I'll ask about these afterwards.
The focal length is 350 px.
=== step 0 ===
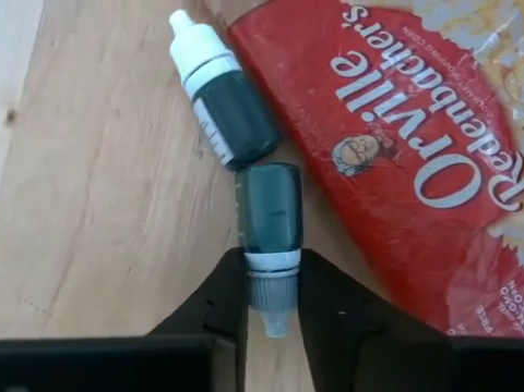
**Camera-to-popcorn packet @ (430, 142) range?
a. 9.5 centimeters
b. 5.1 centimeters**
a

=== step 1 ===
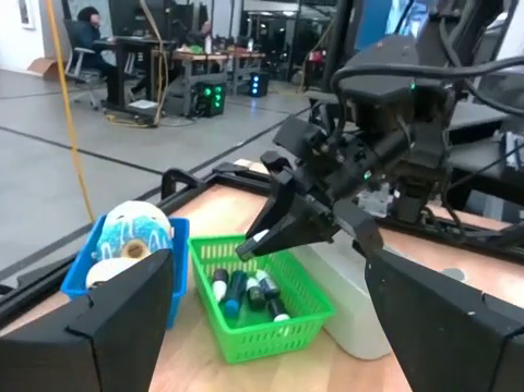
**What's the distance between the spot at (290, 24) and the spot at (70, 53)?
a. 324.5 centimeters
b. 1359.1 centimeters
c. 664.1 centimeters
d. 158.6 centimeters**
a

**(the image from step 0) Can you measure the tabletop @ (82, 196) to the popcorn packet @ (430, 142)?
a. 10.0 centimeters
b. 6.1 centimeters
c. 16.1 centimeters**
a

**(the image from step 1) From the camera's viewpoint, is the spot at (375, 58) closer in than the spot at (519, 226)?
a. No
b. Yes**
b

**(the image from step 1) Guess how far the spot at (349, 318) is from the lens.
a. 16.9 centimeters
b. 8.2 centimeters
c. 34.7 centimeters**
c

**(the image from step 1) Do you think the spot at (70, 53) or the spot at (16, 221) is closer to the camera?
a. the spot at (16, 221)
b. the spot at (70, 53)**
a

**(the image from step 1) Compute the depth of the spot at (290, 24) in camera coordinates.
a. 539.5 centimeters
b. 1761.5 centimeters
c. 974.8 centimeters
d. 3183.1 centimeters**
a

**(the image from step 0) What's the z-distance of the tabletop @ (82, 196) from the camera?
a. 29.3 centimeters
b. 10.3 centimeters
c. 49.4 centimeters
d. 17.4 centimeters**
b

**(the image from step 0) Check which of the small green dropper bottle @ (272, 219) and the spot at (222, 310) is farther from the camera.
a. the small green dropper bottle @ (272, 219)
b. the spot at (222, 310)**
a

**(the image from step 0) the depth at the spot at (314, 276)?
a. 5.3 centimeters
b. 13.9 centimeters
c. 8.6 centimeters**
c

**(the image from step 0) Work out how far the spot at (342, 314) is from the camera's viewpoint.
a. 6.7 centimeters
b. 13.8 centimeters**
a

